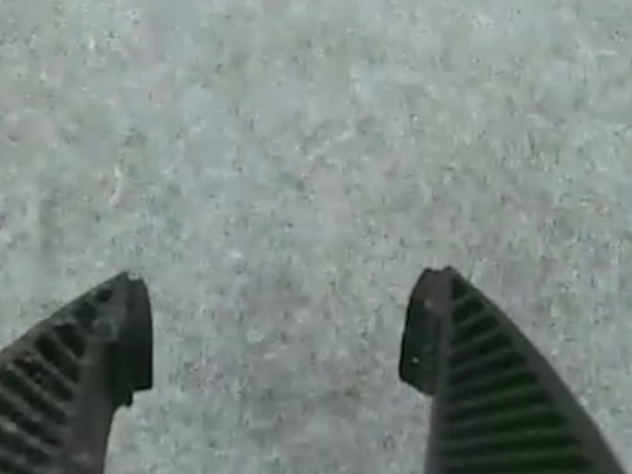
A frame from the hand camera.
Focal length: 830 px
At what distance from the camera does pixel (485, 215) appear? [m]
It's about 0.23 m away.
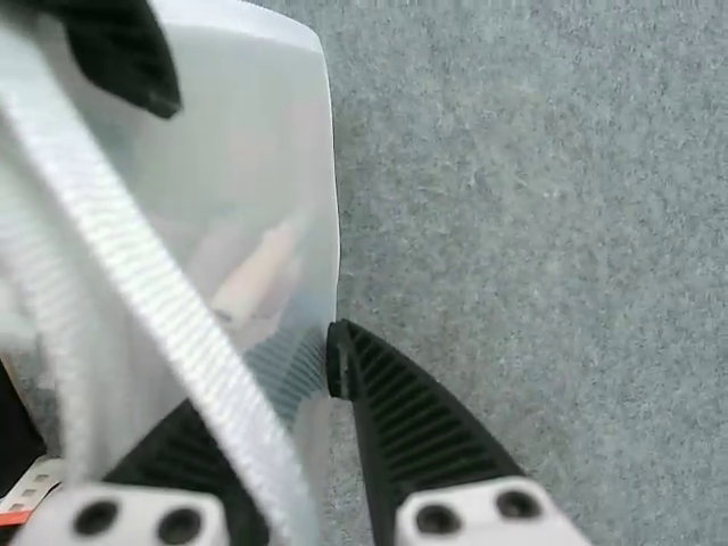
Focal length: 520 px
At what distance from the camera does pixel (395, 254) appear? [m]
It's about 0.29 m away.
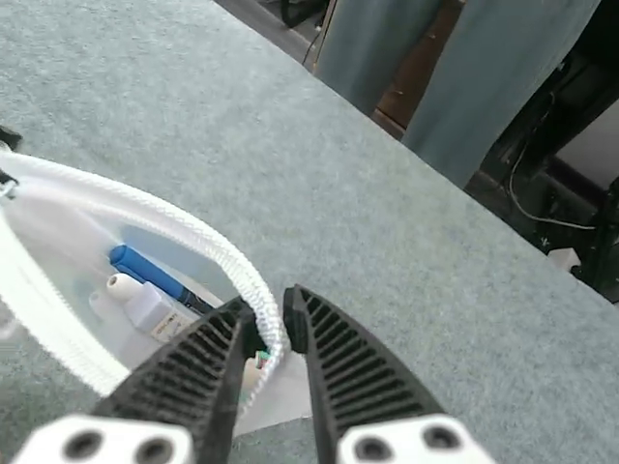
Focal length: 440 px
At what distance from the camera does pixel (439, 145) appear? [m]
It's about 0.99 m away.
